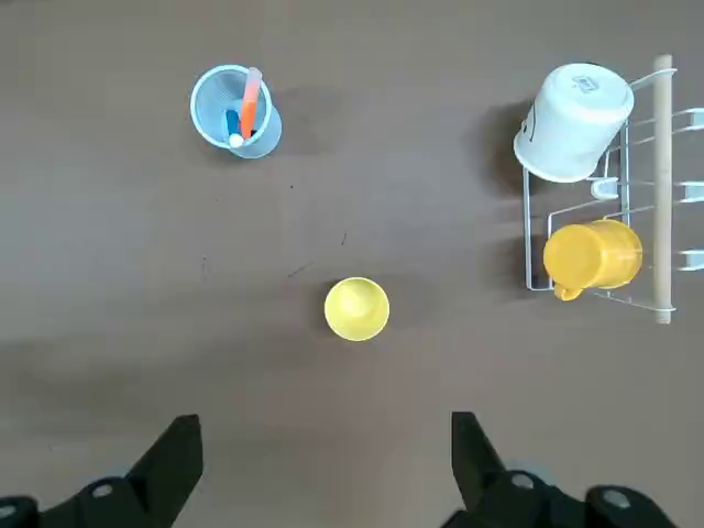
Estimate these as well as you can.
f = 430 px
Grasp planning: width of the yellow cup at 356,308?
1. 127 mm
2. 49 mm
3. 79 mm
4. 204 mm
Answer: 3. 79 mm
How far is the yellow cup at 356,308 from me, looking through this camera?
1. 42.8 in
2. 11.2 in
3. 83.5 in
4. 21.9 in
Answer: 4. 21.9 in
